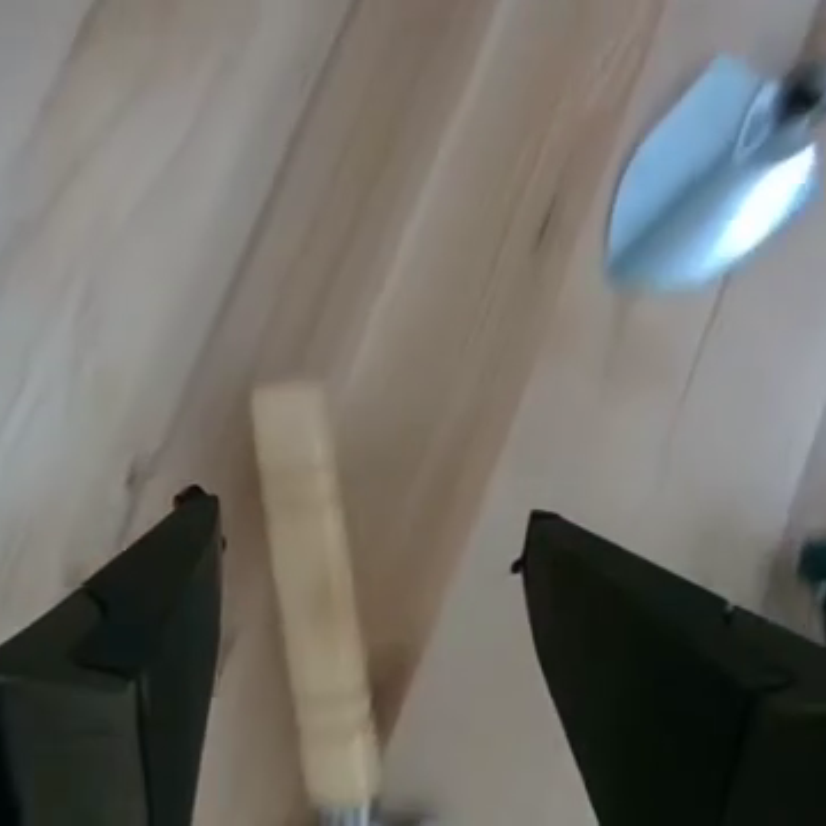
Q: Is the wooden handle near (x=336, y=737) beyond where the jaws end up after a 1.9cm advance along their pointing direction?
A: yes
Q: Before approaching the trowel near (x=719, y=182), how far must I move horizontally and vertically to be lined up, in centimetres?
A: 9.4 to the right, then 4.8 up
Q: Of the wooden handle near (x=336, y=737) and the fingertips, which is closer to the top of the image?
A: the fingertips
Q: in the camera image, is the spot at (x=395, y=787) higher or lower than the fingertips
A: lower
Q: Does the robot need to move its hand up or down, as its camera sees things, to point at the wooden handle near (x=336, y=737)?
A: down
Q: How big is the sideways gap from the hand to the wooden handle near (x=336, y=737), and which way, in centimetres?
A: 0.9 to the left
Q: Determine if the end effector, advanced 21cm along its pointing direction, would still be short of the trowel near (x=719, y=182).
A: no
